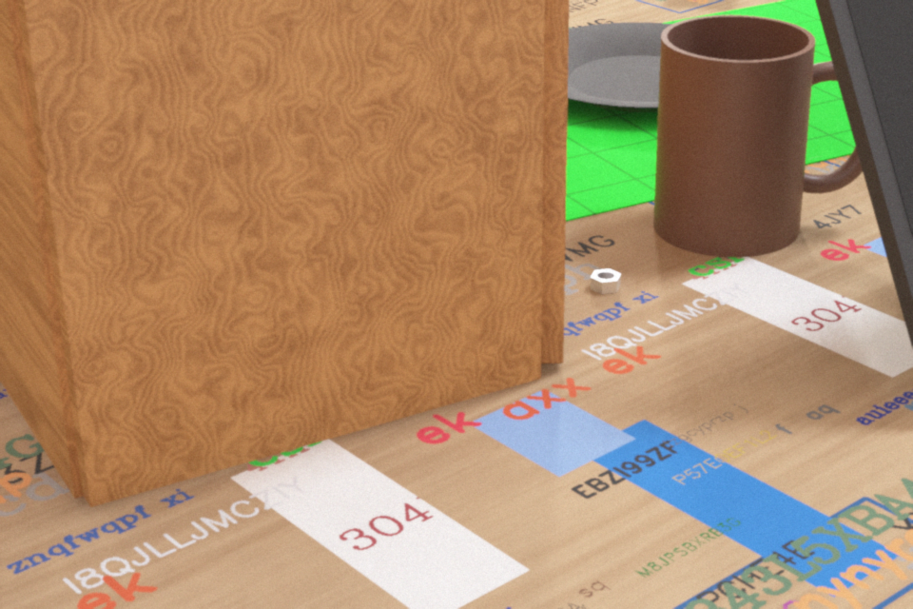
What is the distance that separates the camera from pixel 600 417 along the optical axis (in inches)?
28.11

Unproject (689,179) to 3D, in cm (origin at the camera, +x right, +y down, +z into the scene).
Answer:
(11.5, -6.2, 84.2)

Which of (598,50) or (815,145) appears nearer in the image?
(815,145)

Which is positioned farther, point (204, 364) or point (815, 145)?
point (815, 145)

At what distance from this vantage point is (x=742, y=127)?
2.690ft

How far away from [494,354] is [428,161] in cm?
9.8

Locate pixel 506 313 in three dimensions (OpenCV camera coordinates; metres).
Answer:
(0.021, 0.004, 0.718)

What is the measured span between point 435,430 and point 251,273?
0.11m

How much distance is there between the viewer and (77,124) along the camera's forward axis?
593 mm

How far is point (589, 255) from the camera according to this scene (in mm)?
856

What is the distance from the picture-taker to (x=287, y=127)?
633 mm

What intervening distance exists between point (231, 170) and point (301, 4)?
0.07 m

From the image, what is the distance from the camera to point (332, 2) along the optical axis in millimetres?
622

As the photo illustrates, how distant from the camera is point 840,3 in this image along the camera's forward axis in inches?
27.32

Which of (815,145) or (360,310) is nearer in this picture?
(360,310)

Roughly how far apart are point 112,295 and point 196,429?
0.07 metres

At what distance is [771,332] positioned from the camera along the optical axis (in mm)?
779
